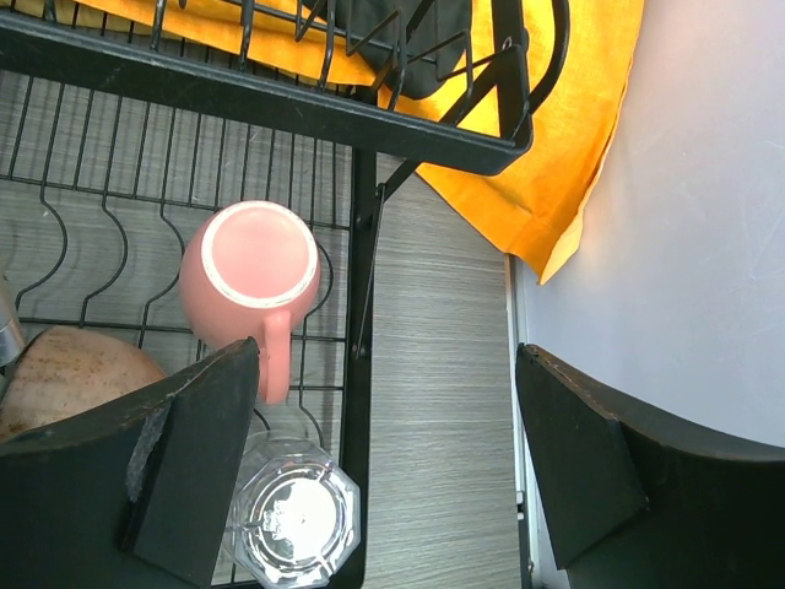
In this image, the brown bowl at x=71, y=371 sits on the gripper's left.
The Euclidean distance from the gripper fingertips to the dish rack at x=118, y=165 is 0.295m.
To center on the pink mug at x=249, y=270, the arm must translate left.
To be level with the brown bowl at x=71, y=371, the gripper must still advance 0.023m.
